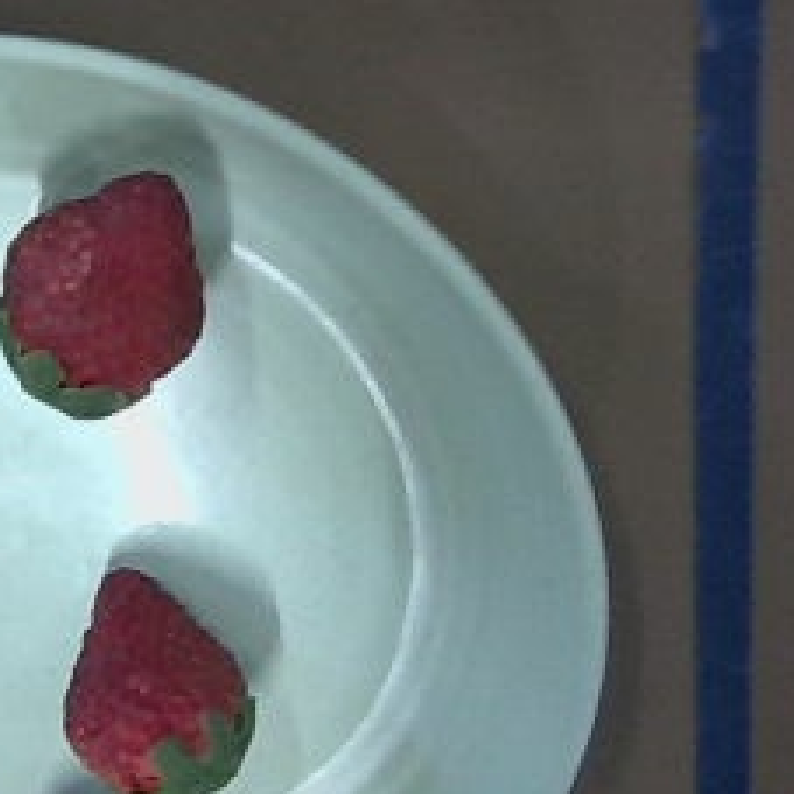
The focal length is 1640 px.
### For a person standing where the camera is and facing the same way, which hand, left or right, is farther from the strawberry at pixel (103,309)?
right

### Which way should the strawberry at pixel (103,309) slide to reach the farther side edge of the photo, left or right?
right

